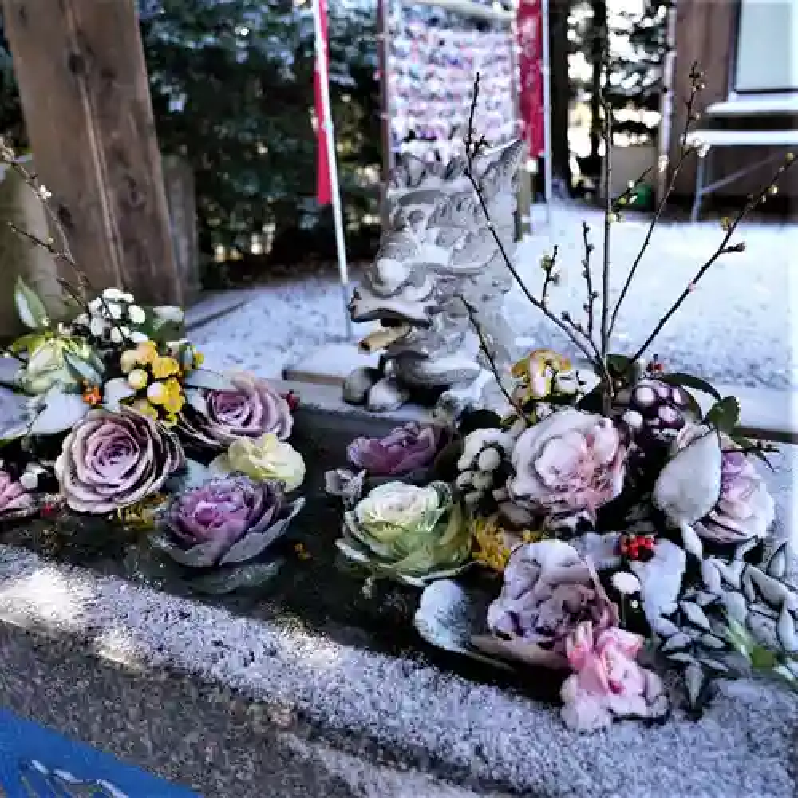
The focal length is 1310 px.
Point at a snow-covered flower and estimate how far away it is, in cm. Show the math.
Pixel: (545, 604)
Edges: (508, 656), (578, 554)
Apparent span = sqrt((578 - 508)^2 + (656 - 554)^2) = 124 px
Actual span ≈ 10.5 cm
Depth = focal length * actual span / apparent span = 1310 * 10.5 / 124 = 110.9 cm
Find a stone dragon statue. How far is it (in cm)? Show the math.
Pixel: (439, 283)
Edges: (401, 404), (484, 152)
Apparent span = sqrt((484 - 401)^2 + (404 - 152)^2) = 265 px
Actual span ≈ 30.8 cm
Depth = focal length * actual span / apparent span = 1310 * 30.8 / 265 = 152.3 cm
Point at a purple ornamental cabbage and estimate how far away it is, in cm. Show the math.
Pixel: (227, 521)
Edges: (160, 541), (304, 500)
Apparent span = sqrt((304 - 160)^2 + (541 - 500)^2) = 150 px
Actual span ≈ 14.5 cm
Depth = focal length * actual span / apparent span = 1310 * 14.5 / 150 = 126.6 cm
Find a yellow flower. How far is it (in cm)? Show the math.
Pixel: (262, 460)
Edges: (217, 457), (304, 466)
Apparent span = sqrt((304 - 217)^2 + (466 - 457)^2) = 87 px
Actual span ≈ 9.2 cm
Depth = focal length * actual span / apparent span = 1310 * 9.2 / 87 = 138.5 cm
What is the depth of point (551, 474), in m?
1.122
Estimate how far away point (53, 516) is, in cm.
139.4
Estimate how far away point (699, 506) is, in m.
1.139
